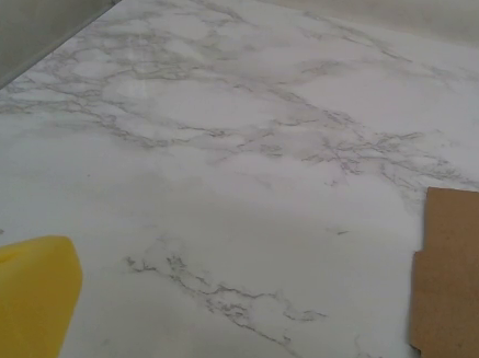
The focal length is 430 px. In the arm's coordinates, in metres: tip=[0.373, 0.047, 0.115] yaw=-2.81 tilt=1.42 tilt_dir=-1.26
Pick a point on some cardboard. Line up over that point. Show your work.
Cardboard: pixel (464, 331)
Where the gripper would land: below the picture
Error right in the picture ≈ 0.093 m
Error up in the picture ≈ 0.044 m
Picture right, in the arm's axes = (cos(yaw), sin(yaw)) = (cos(-2.81), sin(-2.81)) = (-0.946, -0.326)
Picture up, in the arm's axes = (-sin(yaw), cos(yaw)) = (0.326, -0.946)
Move = error right × picture right + error up × picture up = 0.093 × (-0.946, -0.326) + 0.044 × (0.326, -0.946) = (-0.074, -0.072) m
New position = tip + move = (0.373, 0.047) + (-0.074, -0.072) = (0.299, -0.025) m
Distance to move = √((-0.074)² + (-0.072)²) = 0.103 m
Lined up before the move (within 0.02 m)? 0.103 ≥ 0.02, so no
